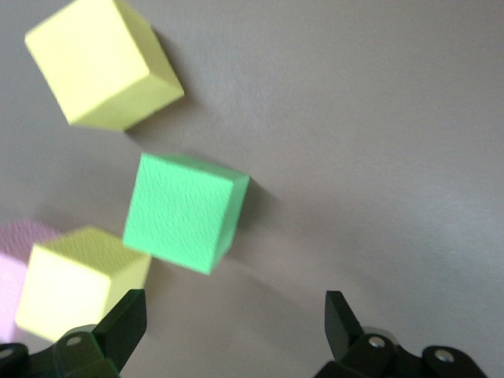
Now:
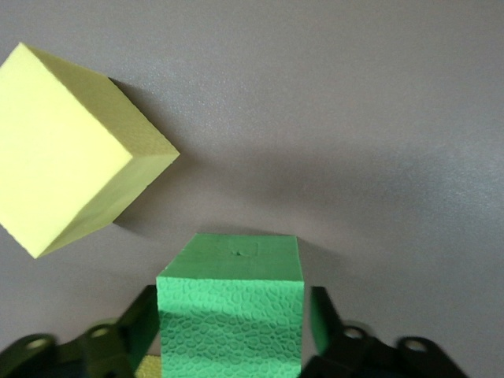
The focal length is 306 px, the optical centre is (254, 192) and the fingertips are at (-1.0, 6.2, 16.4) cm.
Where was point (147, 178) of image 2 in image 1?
[156, 101]
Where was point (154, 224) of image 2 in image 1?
[151, 139]
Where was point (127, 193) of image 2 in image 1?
[140, 104]
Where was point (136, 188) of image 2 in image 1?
[147, 105]
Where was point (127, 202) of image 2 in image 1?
[137, 115]
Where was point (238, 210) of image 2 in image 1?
[213, 145]
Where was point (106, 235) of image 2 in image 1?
[116, 138]
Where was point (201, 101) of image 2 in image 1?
[210, 60]
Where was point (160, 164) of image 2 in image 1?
[168, 93]
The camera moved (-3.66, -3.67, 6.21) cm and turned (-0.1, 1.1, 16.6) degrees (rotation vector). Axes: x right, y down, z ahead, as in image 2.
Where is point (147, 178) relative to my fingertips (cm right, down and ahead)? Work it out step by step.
Match in image 1: (156, 101)
Lens distortion: small
Corrected for the turn = (156, 101) rotated by (0.1, -1.1, -16.6) degrees = (127, 133)
Disparity in y = 133 − 178 = -45 px
Pixels from centre = 133 − 192 = -59 px
Depth = (focal length × move down − pixels from centre × move ahead) ÷ disparity = (306 × (-3.67) − (-59) × 6.21) ÷ (-45) = (-1123.02 − (-366.39)) ÷ (-45) = -756.63 ÷ (-45) = 16.8 cm
Right of the camera = (x − centre x) × depth ÷ focal length = (147 − 254) × 16.8 ÷ 306 = -5.9 cm
Down from the camera = (y − centre y) × depth ÷ focal length = (178 − 192) × 16.8 ÷ 306 = -0.8 cm
Offset = (right, down, depth) − fingertips = (-5.9, -0.8, 16.8) − (-1.0, 6.2, 16.4) = (-4.9, -7.0, 0.4) cm
Would the fingertips close on that exact spot? no
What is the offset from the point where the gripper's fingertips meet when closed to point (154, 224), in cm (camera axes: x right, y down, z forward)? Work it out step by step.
Match in image 1: (151, 139)
Lens distortion: small
Corrected for the turn = (151, 139) rotated by (0.1, -1.1, -16.6) degrees = (133, 171)
Disparity in y = 171 − 224 = -53 px
Pixels from centre = 171 − 192 = -21 px
Depth = (focal length × move down − pixels from centre × move ahead) ÷ disparity = (306 × (-3.67) − (-21) × 6.21) ÷ (-53) = (-1123.02 − (-130.41)) ÷ (-53) = -992.61 ÷ (-53) = 18.7 cm
Right of the camera = (x − centre x) × depth ÷ focal length = (154 − 254) × 18.7 ÷ 306 = -6.1 cm
Down from the camera = (y − centre y) × depth ÷ focal length = (224 − 192) × 18.7 ÷ 306 = 2.0 cm
Offset = (right, down, depth) − fingertips = (-6.1, 2.0, 18.7) − (-1.0, 6.2, 16.4) = (-5.1, -4.2, 2.3) cm
Would the fingertips close on that exact spot? no
